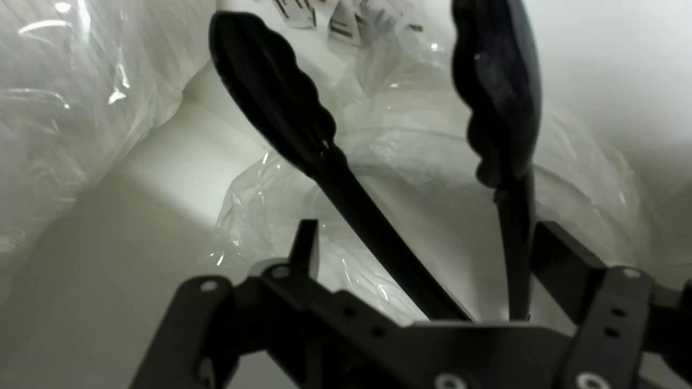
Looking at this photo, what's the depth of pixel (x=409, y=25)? About 7.3 inches
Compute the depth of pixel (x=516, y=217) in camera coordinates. About 5.9 inches
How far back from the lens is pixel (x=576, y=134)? About 7.5 inches
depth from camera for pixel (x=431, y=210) About 8.2 inches
